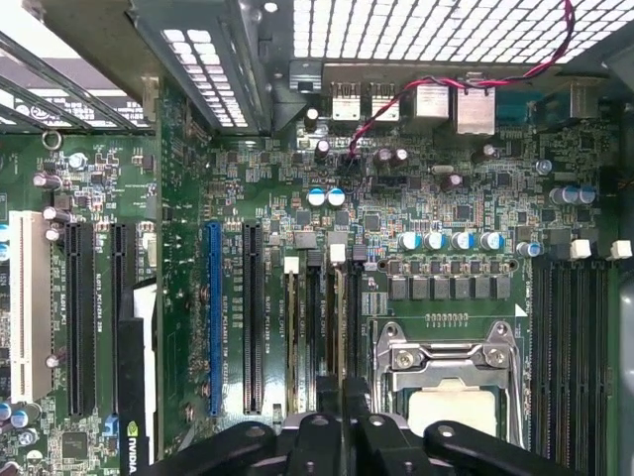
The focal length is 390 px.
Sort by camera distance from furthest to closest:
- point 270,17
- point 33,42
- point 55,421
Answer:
point 55,421
point 270,17
point 33,42

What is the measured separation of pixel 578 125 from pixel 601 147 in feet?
0.055

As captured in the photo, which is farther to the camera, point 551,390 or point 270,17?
point 551,390

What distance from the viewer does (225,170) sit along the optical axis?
19.1cm

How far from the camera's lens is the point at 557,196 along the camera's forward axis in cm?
19.4

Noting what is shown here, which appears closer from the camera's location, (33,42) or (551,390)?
(33,42)

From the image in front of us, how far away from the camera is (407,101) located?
174mm

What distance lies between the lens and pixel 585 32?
135 millimetres

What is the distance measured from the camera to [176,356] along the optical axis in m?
0.133

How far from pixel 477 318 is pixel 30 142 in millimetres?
235

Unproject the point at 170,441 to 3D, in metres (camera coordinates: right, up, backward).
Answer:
(-0.047, -0.065, -0.127)

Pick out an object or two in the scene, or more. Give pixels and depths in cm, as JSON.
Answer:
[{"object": "processor socket", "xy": [451, 372], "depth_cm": 19.0}, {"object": "green motherboard", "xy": [436, 198], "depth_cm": 19.5}]

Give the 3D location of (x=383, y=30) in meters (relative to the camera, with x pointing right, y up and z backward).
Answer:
(0.023, 0.073, -0.134)

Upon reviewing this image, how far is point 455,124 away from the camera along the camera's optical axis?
16.7cm

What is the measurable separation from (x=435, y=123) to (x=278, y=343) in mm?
126

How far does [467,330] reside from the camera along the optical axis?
0.196 m

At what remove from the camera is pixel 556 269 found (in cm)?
19.0

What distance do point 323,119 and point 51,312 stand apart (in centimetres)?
15.9
